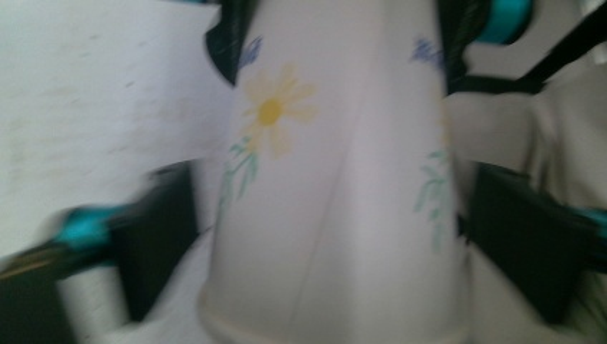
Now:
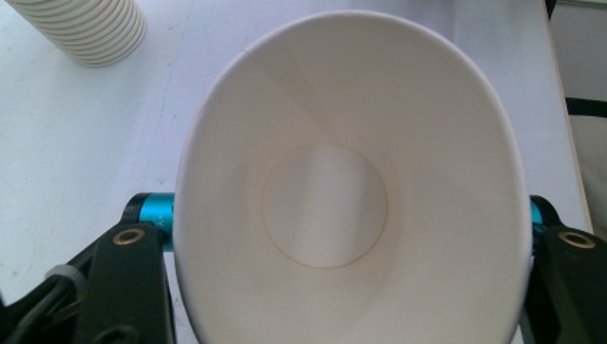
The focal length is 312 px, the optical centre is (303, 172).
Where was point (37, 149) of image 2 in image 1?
out of view
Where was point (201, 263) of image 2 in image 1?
out of view
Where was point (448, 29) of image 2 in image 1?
hidden
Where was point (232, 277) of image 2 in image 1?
out of view
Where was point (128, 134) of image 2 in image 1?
out of view
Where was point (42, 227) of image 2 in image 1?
out of view
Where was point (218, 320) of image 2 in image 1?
out of view
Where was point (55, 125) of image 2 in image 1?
out of view
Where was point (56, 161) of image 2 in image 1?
out of view
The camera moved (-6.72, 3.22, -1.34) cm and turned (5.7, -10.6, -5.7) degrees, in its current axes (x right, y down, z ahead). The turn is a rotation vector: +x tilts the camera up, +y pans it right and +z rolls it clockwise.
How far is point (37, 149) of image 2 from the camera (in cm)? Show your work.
Match in image 1: out of view, so can't triangulate
Depth: about 23.3 cm
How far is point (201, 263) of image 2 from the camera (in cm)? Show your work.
Match in image 1: out of view, so can't triangulate
Depth: about 7.7 cm
